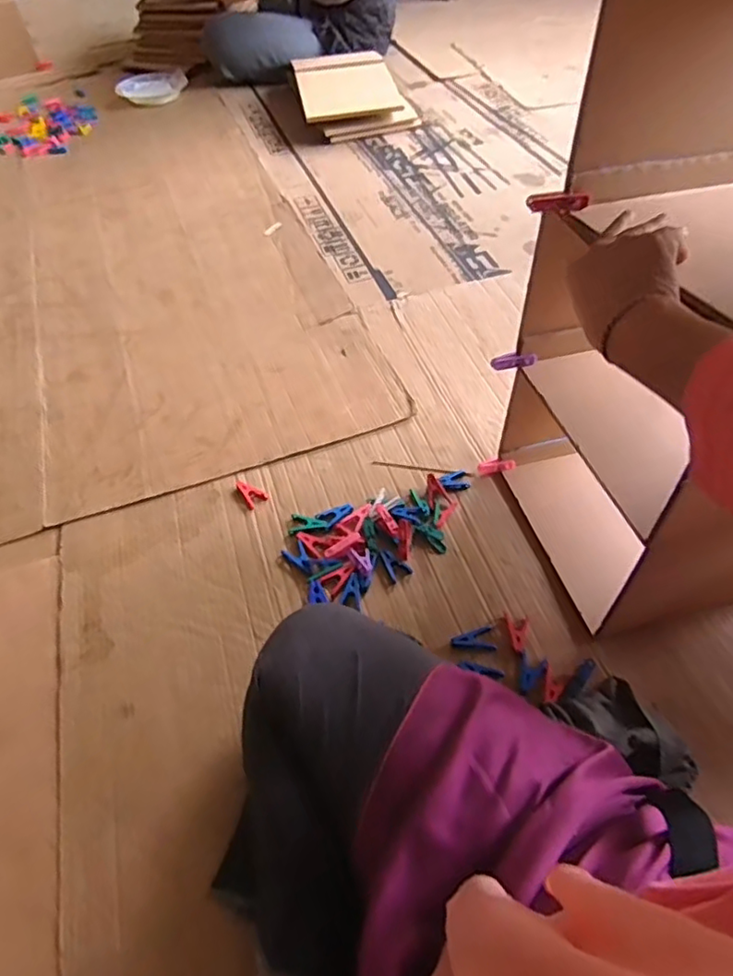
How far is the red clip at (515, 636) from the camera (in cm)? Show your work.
Opposite edges: (508, 615), (519, 654)
Actual size ≈ 5.1 cm
Size in pixels = √((519 - 508)² + (654 - 615)²) = 41 px
Focal length ≈ 610 px
Depth = focal length × actual size / size in pixels = 610 × 5.1 / 41 = 75.9 cm
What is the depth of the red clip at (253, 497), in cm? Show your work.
Opposite edges: (236, 481), (254, 509)
Actual size ≈ 4.9 cm
Size in pixels = √((254 - 236)² + (509 - 481)²) = 33 px
Depth = focal length × actual size / size in pixels = 610 × 4.9 / 33 = 90.6 cm
